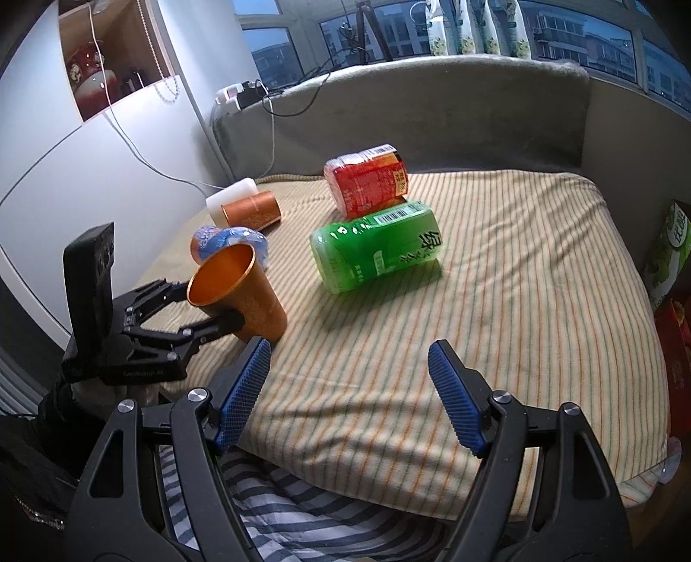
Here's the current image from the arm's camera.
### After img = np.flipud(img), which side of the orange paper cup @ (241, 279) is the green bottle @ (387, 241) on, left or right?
Right.

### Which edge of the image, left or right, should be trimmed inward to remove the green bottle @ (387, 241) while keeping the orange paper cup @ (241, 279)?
Right.

